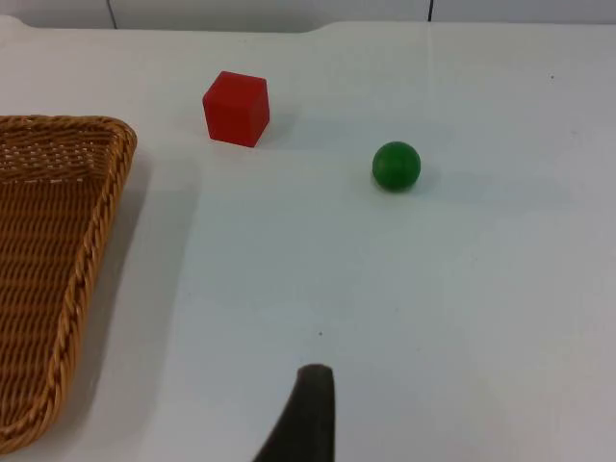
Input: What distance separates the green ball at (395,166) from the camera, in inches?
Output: 20.3 in.
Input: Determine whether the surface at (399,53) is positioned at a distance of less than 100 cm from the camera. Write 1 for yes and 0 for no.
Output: 1
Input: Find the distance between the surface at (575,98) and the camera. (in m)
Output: 0.617 m.
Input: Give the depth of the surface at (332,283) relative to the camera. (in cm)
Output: 47.1 cm.
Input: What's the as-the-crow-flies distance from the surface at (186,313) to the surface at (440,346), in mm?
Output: 194 mm.
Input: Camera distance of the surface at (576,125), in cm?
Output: 58.8 cm.
